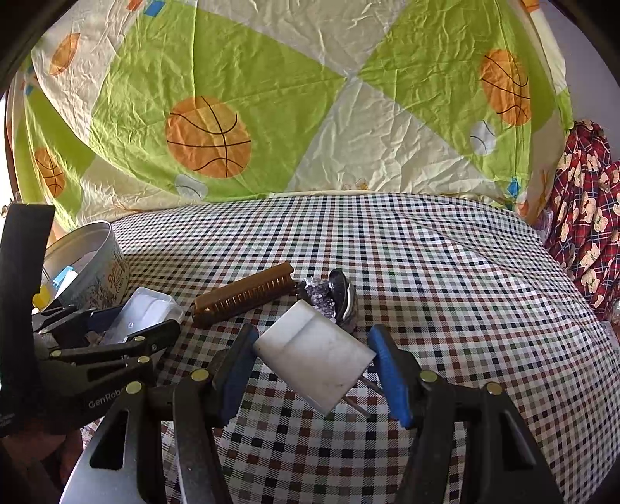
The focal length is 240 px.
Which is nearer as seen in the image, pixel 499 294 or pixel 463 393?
pixel 463 393

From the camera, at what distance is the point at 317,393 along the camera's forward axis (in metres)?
0.09

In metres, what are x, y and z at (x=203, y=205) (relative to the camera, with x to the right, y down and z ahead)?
(-0.215, -0.122, 0.424)

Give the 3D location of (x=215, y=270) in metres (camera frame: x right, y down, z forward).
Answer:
(-0.111, 0.004, 0.256)

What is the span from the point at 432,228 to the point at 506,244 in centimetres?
13.4

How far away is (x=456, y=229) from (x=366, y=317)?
0.22 metres

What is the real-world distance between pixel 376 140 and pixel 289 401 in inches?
14.76

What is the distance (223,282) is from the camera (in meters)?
0.24

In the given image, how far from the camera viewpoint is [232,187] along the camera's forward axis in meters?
0.40

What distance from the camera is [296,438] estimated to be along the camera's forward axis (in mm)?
117

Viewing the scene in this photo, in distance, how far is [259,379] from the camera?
152mm

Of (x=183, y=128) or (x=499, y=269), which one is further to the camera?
(x=183, y=128)

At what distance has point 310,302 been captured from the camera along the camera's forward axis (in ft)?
0.58

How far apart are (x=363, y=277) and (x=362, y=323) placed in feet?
0.19

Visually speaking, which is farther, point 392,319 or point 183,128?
point 183,128

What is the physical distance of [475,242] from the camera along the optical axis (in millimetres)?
283

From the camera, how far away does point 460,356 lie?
153mm
